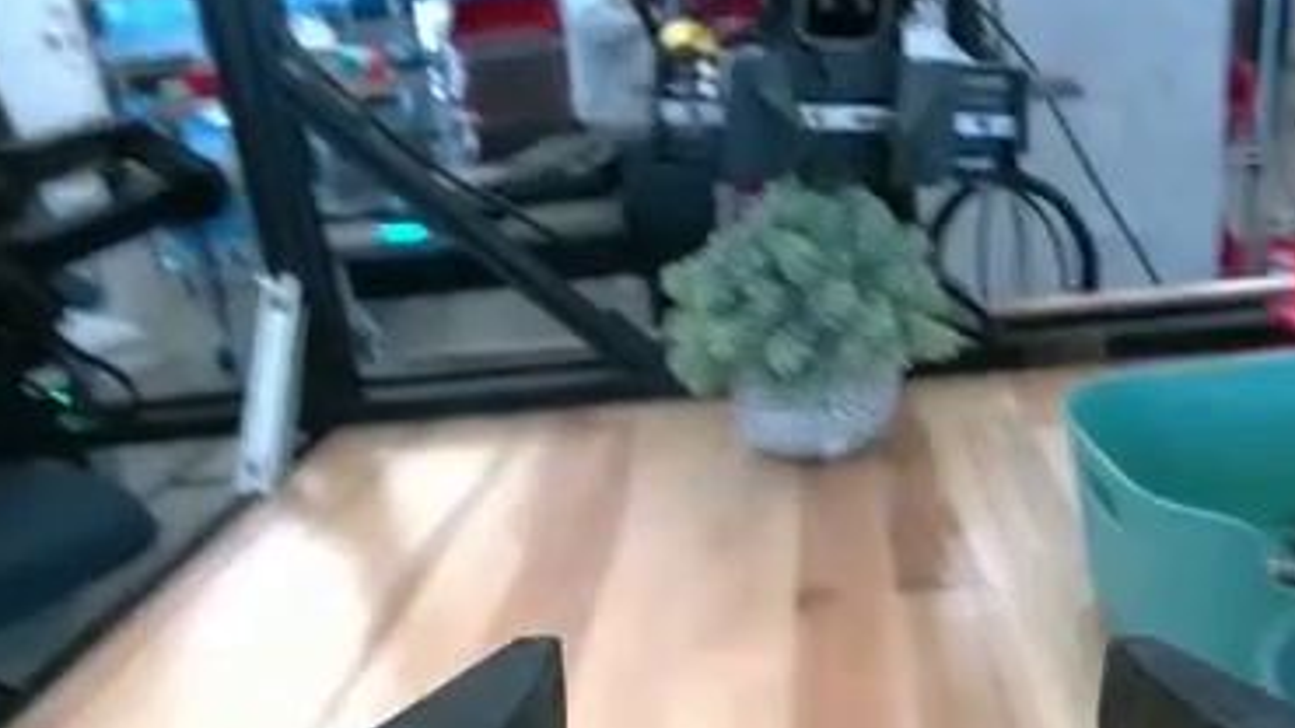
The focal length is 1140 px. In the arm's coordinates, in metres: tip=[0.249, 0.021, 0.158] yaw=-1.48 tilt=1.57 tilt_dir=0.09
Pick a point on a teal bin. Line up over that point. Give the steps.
Teal bin: at (1233, 449)
Going straight down, the gripper lands: below the image
Gap right in the image ≈ 0.195 m
Gap up in the image ≈ 0.354 m
Image right, in the arm's axes = (cos(yaw), sin(yaw)) = (cos(-1.48), sin(-1.48)) = (0.091, -0.996)
Image up, in the arm's axes = (-sin(yaw), cos(yaw)) = (0.996, 0.091)
Move = gap right × image right + gap up × image up = 0.195 × (0.091, -0.996) + 0.354 × (0.996, 0.091) = (0.370, -0.162) m
New position = tip + move = (0.249, 0.021) + (0.370, -0.162) = (0.619, -0.141) m
Distance to move = √(0.370² + (-0.162)²) = 0.404 m
Lined up to begin with (within 0.02 m)? 0.404 ≥ 0.02, so no
